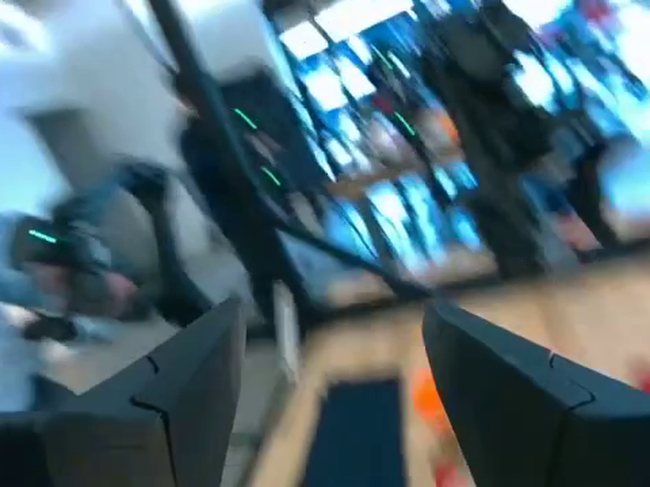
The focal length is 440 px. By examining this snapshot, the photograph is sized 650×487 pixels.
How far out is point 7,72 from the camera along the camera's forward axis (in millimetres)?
3815

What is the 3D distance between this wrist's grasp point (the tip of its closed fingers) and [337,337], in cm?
70.8

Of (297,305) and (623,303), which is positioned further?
(297,305)

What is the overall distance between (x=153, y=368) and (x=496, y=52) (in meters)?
0.458

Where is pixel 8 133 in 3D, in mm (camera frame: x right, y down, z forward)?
(-2761, -963, 3699)

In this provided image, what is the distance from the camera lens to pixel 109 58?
154.78 inches

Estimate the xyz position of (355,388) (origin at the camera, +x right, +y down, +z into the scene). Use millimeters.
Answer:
(42, 204, 624)

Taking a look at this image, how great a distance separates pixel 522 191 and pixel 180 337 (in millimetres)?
401

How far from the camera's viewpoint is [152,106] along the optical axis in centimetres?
386.9

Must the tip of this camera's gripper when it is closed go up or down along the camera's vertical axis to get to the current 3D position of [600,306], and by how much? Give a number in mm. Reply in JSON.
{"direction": "down", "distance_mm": 67}

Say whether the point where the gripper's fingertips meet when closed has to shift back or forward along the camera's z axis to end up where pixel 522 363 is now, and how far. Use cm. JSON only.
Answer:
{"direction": "back", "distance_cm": 3.5}

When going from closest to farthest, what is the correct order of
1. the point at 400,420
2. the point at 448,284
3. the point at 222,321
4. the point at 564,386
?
1. the point at 564,386
2. the point at 222,321
3. the point at 400,420
4. the point at 448,284

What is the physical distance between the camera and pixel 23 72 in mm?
3940

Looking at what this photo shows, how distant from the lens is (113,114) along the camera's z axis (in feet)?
13.300

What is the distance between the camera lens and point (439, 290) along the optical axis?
757mm

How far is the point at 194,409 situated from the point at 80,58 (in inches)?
192.91

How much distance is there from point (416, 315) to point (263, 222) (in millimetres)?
308

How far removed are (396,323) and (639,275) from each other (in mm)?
360

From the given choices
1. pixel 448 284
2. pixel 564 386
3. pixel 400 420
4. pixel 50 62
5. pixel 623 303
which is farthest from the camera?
pixel 50 62

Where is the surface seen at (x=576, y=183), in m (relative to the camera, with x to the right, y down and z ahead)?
(0.243, -0.058, 0.439)

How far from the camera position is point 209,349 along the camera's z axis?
75mm

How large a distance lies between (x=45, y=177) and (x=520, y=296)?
14.321 feet

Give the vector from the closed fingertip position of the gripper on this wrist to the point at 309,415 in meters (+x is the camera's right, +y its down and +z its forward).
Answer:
(-0.028, 0.226, 0.515)

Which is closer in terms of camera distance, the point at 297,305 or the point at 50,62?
the point at 297,305

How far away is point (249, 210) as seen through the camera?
753mm

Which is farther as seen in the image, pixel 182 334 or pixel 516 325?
pixel 516 325

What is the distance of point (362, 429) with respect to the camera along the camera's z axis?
0.545 meters
